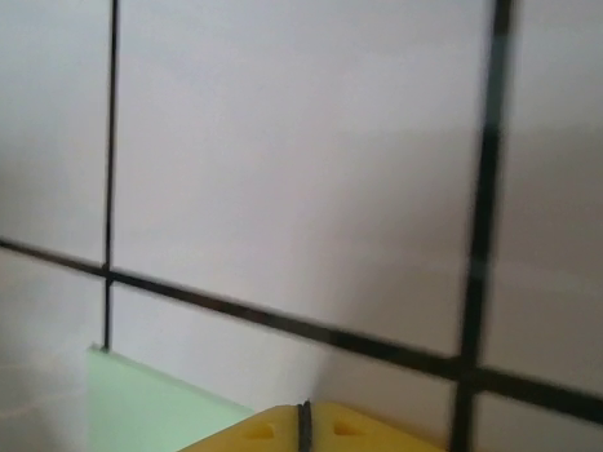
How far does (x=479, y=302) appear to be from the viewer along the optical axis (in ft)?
0.25

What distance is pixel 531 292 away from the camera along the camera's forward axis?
0.07 metres

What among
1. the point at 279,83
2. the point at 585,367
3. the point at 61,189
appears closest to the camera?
the point at 585,367

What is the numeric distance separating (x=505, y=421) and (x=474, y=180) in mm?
36

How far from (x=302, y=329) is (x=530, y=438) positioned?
0.04 metres

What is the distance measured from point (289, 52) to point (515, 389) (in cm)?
7.0

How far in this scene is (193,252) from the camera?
0.381ft

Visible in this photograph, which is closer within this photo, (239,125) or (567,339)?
(567,339)

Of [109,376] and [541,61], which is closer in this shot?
[541,61]

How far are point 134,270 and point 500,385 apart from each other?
0.302 feet

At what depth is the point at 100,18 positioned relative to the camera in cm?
13.7

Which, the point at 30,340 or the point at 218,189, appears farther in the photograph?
the point at 30,340

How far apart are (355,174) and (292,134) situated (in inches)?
0.64

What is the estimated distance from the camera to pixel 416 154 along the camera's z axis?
82 mm

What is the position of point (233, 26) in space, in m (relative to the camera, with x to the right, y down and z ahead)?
(-0.014, -0.041, 0.107)

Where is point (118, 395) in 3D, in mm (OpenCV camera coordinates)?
(-50, 47, 137)

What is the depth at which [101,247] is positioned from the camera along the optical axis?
14.0 centimetres

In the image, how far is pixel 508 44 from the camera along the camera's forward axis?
0.240 ft

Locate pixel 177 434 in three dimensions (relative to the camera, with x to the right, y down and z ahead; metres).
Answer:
(-0.030, 0.051, 0.121)

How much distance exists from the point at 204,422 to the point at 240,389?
0.61 inches

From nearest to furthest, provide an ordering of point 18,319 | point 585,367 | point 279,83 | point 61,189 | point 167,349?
point 585,367, point 279,83, point 167,349, point 61,189, point 18,319

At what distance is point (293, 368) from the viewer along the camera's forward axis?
3.87 inches

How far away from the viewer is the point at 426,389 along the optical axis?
3.20 inches
